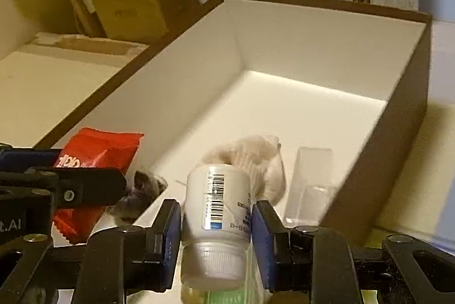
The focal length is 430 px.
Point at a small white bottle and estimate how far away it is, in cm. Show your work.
Location: (218, 191)
Edge pixels: (214, 290), (219, 164)
Span in pixels = sqrt((219 - 214)**2 + (290 - 164)**2) = 126 px
True span ~ 4.3 cm
Depth = focal length * true span / span in pixels = 430 * 4.3 / 126 = 14.7 cm
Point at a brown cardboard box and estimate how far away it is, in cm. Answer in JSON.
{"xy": [139, 5], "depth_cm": 121.0}
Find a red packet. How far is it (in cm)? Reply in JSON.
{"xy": [91, 147], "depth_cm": 20.8}
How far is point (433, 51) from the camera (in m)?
0.490
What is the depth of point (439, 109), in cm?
41.3
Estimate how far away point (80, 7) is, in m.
1.383
